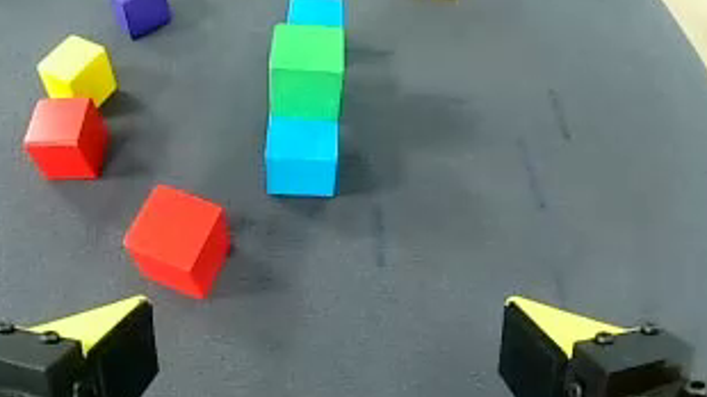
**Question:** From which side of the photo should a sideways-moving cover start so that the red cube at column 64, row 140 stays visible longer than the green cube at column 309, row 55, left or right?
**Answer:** right

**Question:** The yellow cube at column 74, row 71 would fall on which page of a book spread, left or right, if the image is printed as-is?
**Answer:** left

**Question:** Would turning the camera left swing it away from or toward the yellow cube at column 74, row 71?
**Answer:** toward

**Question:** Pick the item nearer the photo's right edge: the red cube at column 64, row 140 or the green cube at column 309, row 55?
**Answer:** the green cube

